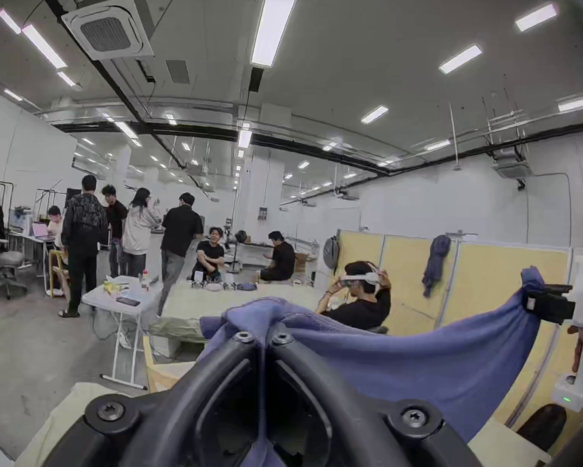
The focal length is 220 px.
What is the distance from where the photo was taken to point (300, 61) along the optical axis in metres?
4.09

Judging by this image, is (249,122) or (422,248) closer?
(422,248)

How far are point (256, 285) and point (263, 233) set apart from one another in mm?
3842

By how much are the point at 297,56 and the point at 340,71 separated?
3.625ft

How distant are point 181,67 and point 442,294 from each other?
6.90m

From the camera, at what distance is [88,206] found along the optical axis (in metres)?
1.75

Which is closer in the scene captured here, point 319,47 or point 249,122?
point 319,47

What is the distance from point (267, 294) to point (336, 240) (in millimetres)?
1303

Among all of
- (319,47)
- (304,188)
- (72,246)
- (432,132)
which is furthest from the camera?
(304,188)

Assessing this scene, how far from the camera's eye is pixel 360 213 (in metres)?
3.38

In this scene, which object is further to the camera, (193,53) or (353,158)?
(353,158)

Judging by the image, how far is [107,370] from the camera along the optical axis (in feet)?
3.69

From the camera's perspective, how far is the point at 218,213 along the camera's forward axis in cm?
763.2

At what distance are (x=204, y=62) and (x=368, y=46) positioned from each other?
3855 millimetres

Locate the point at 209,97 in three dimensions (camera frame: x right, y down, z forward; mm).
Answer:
(-2467, -4292, 5696)

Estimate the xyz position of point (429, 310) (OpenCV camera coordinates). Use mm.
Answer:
(1210, 668, 1613)

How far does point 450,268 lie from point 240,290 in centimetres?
222.6

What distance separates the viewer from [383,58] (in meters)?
3.48

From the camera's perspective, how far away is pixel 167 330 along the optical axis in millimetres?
1429

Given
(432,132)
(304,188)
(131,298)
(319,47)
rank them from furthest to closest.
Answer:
(304,188), (432,132), (319,47), (131,298)

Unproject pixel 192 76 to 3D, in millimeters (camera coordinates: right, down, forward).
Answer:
(-2627, -4376, 4649)

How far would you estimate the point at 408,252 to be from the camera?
79.46 inches

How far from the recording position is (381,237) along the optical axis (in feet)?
8.11
